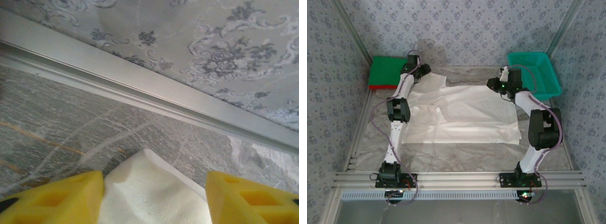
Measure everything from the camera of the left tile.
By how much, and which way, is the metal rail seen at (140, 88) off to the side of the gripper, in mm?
11 to the left
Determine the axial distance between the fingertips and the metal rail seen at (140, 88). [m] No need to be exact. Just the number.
0.07
